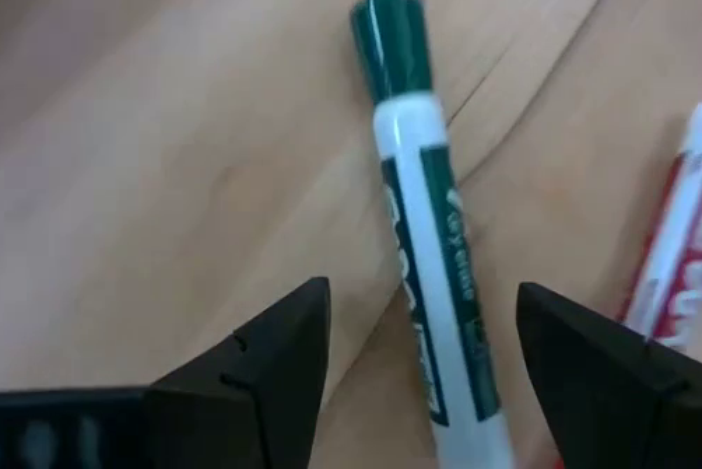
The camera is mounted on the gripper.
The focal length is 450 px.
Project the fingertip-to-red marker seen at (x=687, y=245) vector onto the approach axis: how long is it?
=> 0.9 cm
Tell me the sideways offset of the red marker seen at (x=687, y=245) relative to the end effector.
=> Right by 6.6 cm
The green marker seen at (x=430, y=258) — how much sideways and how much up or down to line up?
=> Left by 0.1 cm, up by 1.2 cm
